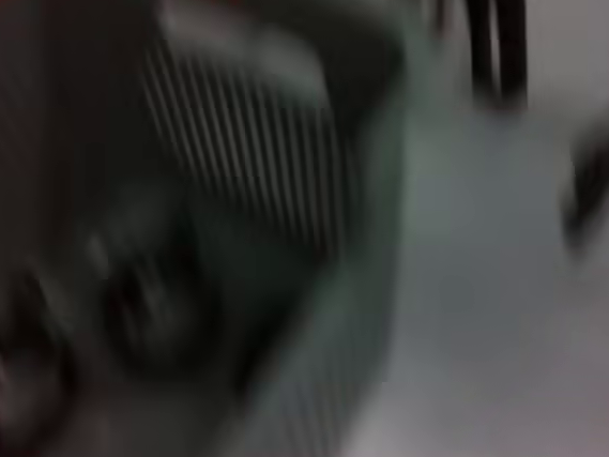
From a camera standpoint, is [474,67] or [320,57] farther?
[474,67]

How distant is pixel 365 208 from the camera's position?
273 mm

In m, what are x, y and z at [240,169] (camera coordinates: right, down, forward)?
(-0.043, -0.039, 0.432)

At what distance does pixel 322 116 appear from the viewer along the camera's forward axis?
0.350m

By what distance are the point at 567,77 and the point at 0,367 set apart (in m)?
0.436

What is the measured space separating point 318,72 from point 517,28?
18.6 cm

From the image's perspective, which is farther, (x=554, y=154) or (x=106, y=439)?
(x=554, y=154)

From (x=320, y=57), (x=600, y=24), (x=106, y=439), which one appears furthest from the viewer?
(x=600, y=24)

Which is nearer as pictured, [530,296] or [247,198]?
[530,296]

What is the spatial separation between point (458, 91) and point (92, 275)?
295mm

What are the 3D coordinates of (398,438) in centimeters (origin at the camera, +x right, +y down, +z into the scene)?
(5.1, 11.4, 35.6)

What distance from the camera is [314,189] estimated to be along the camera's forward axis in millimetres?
401

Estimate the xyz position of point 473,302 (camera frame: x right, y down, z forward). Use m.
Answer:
(0.103, 0.045, 0.396)

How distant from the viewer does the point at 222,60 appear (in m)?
0.362

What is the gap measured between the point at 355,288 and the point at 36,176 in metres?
0.244

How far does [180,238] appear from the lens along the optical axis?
1.419 ft

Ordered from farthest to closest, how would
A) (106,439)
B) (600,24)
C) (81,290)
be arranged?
(600,24), (81,290), (106,439)

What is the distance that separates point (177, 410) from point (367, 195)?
190 mm

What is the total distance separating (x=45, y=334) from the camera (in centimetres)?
40.6

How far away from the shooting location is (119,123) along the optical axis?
450 mm

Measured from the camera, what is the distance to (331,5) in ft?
0.942

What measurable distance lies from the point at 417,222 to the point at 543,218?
0.080 metres

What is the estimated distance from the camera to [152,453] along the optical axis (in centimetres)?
36.7
